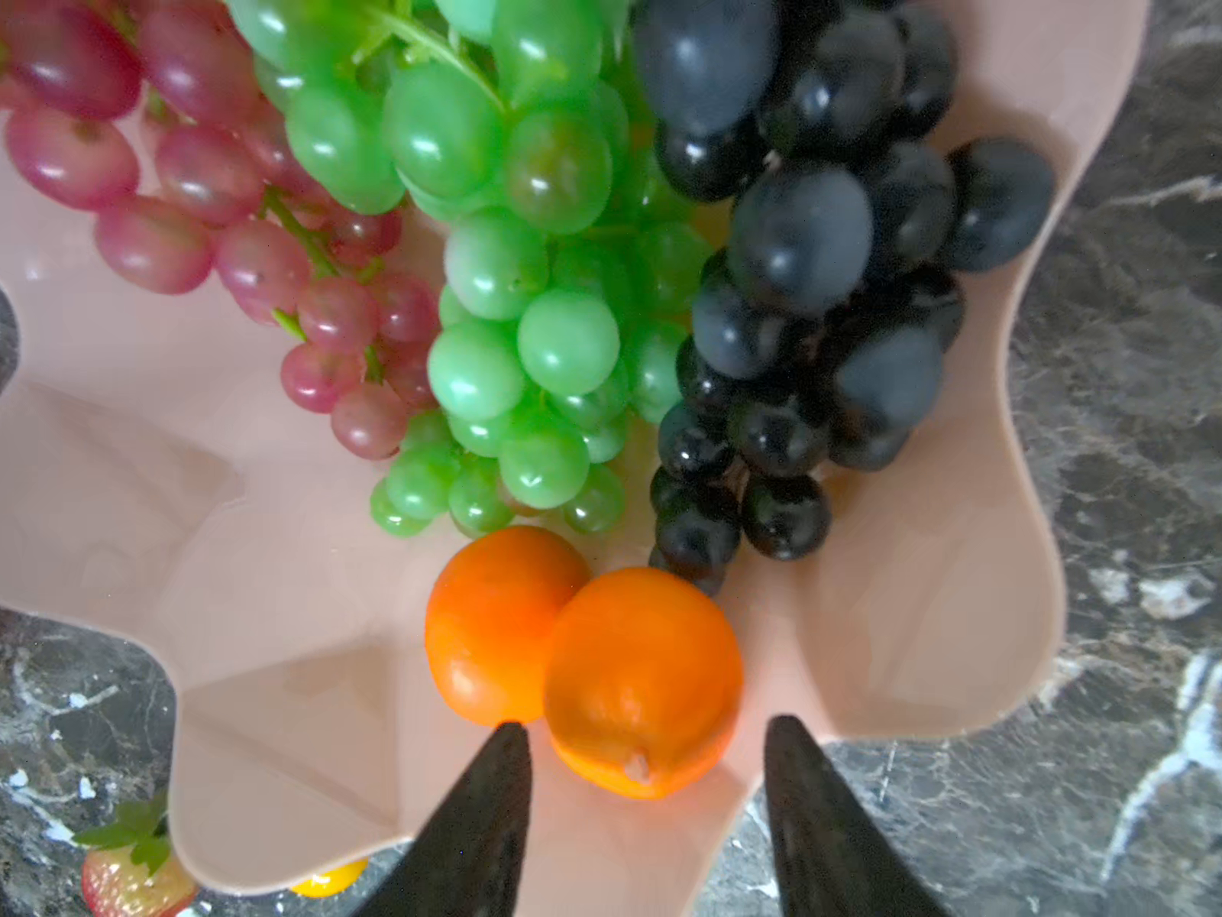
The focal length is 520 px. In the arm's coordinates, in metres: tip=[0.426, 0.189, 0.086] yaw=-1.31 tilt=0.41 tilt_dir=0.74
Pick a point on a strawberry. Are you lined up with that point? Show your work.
Strawberry: at (137, 883)
Where the gripper would land: (642, 746)
Error right in the picture: about -0.196 m
Error up in the picture: about -0.104 m
Picture right, in the arm's axes = (cos(yaw), sin(yaw)) = (cos(-1.31), sin(-1.31)) = (0.258, -0.966)
Picture up, in the arm's axes = (-sin(yaw), cos(yaw)) = (0.966, 0.258)
Move = error right * picture right + error up * picture up = -0.196 * (0.258, -0.966) + (-0.104) * (0.966, 0.258) = (-0.151, 0.163) m
New position = tip + move = (0.426, 0.189) + (-0.151, 0.163) = (0.275, 0.352) m
Length of the move = sqrt((-0.151)^2 + 0.163^2) = 0.222 m
Lined up (within 0.02 m)? 0.222 >= 0.02, so no
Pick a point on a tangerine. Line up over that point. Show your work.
Tangerine: at (641, 704)
Where the gripper would land: (642, 746)
Error right in the picture: about 0.000 m
Error up in the picture: about 0.007 m
Picture right, in the arm's axes = (cos(yaw), sin(yaw)) = (cos(-1.31), sin(-1.31)) = (0.258, -0.966)
Picture up, in the arm's axes = (-sin(yaw), cos(yaw)) = (0.966, 0.258)
Move = error right * picture right + error up * picture up = 0.000 * (0.258, -0.966) + 0.007 * (0.966, 0.258) = (0.007, 0.002) m
New position = tip + move = (0.426, 0.189) + (0.007, 0.002) = (0.433, 0.191) m
Length of the move = sqrt(0.007^2 + 0.002^2) = 0.007 m
Already lined up (within 0.02 m)? 0.007 < 0.02, so yes
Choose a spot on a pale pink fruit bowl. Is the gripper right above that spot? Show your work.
Pale pink fruit bowl: at (153, 507)
Where the gripper would land: (642, 746)
Error right in the picture: about -0.145 m
Error up in the picture: about 0.031 m
Picture right, in the arm's axes = (cos(yaw), sin(yaw)) = (cos(-1.31), sin(-1.31)) = (0.258, -0.966)
Picture up, in the arm's axes = (-sin(yaw), cos(yaw)) = (0.966, 0.258)
Move = error right * picture right + error up * picture up = -0.145 * (0.258, -0.966) + 0.031 * (0.966, 0.258) = (-0.007, 0.148) m
New position = tip + move = (0.426, 0.189) + (-0.007, 0.148) = (0.419, 0.337) m
Length of the move = sqrt((-0.007)^2 + 0.148^2) = 0.148 m
Lined up (within 0.02 m)? 0.148 >= 0.02, so no
